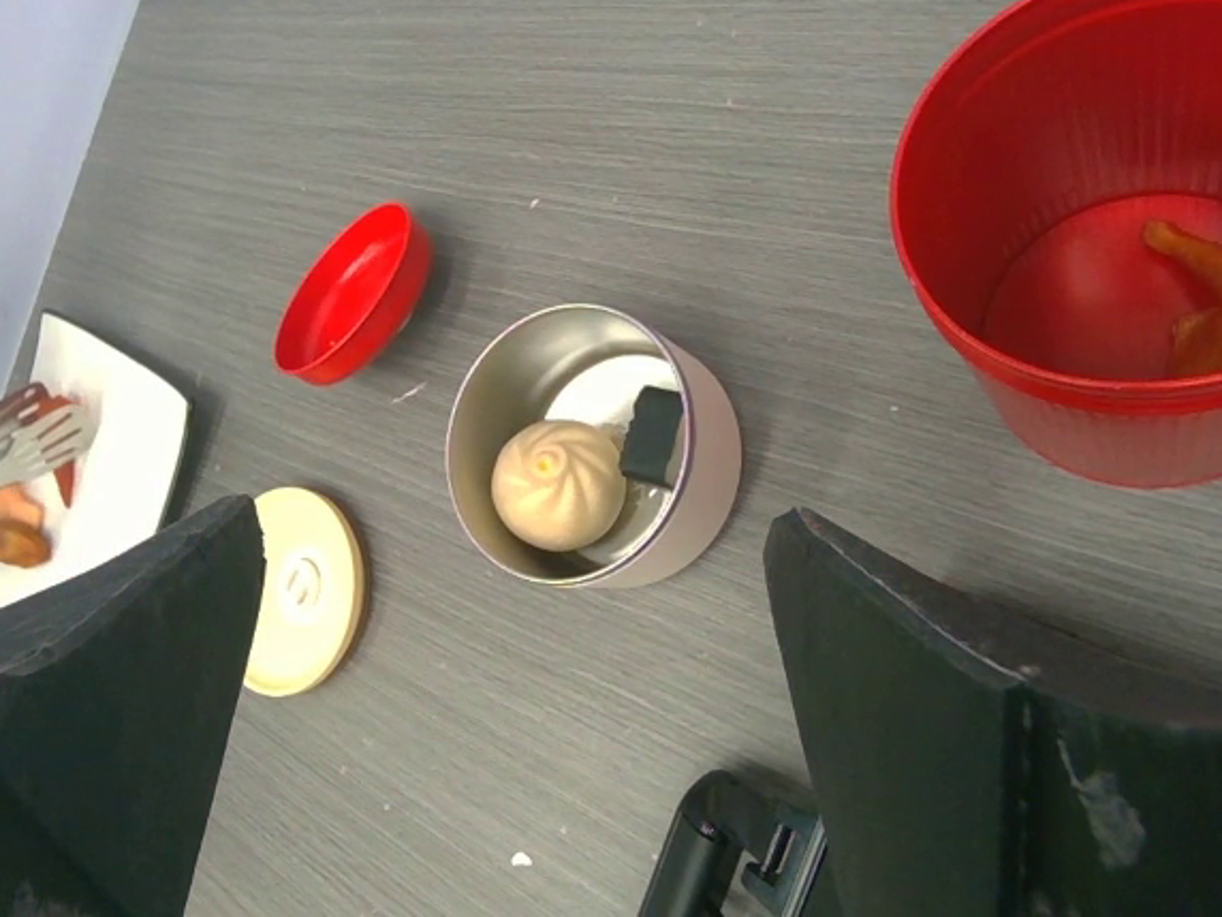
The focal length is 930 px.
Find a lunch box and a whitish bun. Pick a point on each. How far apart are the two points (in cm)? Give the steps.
Lunch box: at (703, 479), depth ~ 35.7 cm
Whitish bun: at (558, 482), depth ~ 39.2 cm
Difference in the image plane ~ 5.5 cm
Depth difference = 39.2 - 35.7 = 3.5 cm
Total distance = sqrt(difference in the image plane**2 + depth difference**2) = sqrt(5.5**2 + 3.5**2) = 6.5 cm
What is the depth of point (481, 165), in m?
0.515
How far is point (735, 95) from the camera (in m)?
0.435
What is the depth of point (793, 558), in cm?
13.4
